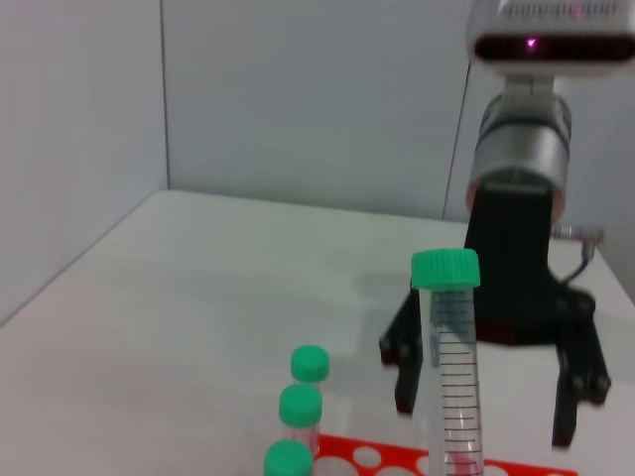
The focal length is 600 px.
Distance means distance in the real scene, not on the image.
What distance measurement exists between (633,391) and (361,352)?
0.223 metres

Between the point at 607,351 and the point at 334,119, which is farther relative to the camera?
the point at 334,119

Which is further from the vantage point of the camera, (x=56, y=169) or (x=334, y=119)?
(x=334, y=119)

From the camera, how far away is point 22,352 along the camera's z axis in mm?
482

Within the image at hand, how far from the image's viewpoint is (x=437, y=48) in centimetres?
71.9

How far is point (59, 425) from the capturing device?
416 mm

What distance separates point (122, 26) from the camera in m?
0.641

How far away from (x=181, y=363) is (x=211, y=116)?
0.395 m

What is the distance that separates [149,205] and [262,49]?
23.8cm

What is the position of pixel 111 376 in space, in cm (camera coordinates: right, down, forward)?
(-15.2, 10.4, 46.6)

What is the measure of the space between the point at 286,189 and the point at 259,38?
19.6cm

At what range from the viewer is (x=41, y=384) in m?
0.451

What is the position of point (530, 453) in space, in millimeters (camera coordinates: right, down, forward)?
(154, 150, 428)

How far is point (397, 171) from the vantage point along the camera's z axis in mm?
786

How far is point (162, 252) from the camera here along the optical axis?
0.649 meters

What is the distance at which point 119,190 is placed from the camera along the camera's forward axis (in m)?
0.692

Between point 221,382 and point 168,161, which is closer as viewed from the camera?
point 221,382

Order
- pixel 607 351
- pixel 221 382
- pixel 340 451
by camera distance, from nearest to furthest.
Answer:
pixel 340 451 < pixel 221 382 < pixel 607 351

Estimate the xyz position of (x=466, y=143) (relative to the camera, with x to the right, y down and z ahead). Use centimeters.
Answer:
(19.6, -12.3, 76.3)

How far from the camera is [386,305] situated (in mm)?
590

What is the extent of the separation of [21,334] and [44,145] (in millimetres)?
165

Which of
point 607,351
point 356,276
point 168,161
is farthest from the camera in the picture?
point 168,161

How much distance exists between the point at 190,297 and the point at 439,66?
1.326 ft
